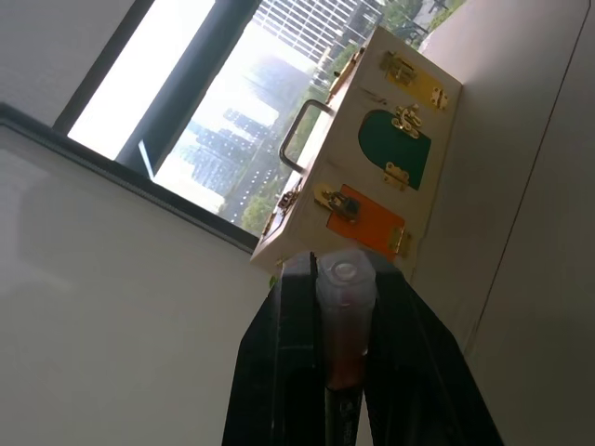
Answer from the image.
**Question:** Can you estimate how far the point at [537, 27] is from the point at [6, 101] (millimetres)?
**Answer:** 803 mm

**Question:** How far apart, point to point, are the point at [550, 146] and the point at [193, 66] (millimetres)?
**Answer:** 724 mm

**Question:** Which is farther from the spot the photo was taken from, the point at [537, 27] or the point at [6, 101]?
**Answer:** the point at [6, 101]

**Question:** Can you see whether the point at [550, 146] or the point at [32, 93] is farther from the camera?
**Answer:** the point at [32, 93]

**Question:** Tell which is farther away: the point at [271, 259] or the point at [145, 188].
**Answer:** the point at [145, 188]

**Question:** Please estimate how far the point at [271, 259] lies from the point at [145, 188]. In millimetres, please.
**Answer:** 452 mm

